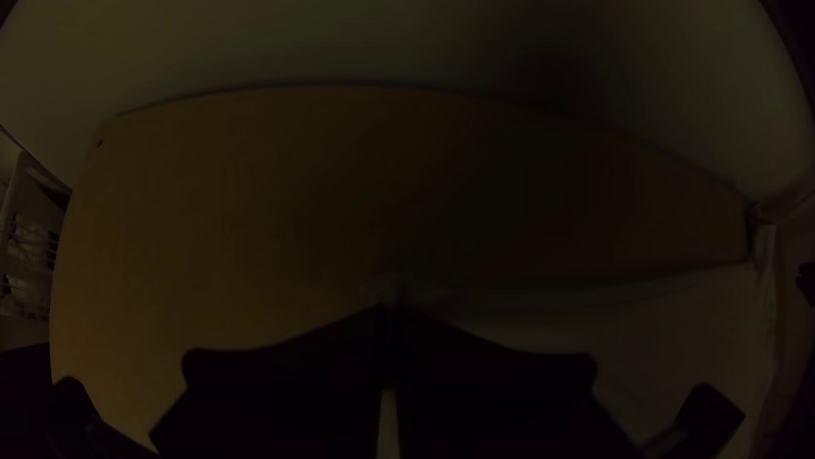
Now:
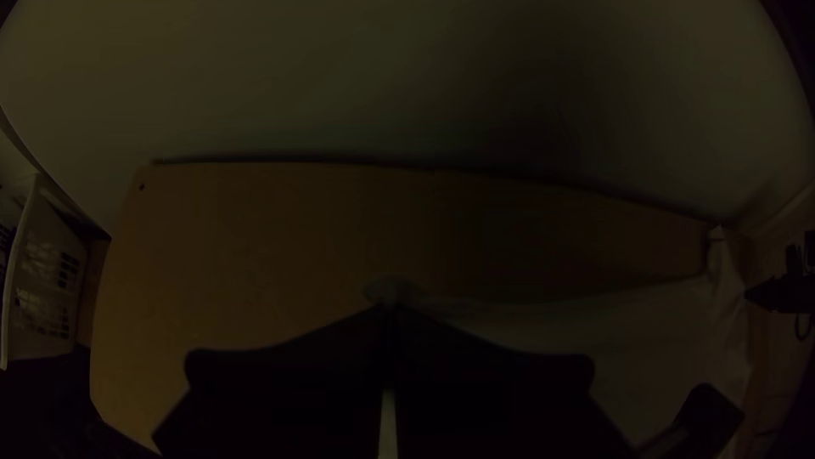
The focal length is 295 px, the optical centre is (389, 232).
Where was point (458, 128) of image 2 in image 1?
[491, 44]
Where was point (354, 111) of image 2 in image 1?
[349, 18]
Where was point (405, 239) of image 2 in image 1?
[421, 185]
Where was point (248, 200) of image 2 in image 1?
[208, 141]
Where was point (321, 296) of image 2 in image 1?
[294, 270]
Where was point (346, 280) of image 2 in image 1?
[332, 246]
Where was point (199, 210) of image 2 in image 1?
[153, 161]
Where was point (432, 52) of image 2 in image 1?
out of view
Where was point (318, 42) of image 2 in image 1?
out of view
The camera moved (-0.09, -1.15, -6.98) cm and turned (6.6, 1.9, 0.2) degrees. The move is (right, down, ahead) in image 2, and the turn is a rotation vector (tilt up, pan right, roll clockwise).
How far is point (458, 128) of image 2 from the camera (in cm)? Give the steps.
Same point in image 1: (491, 44)
Lens distortion: too large to triangulate
Depth by eye ≈ 23.0 cm
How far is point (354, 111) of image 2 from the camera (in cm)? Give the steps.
Same point in image 1: (349, 18)
Lens distortion: too large to triangulate
Depth by eye ≈ 21.8 cm
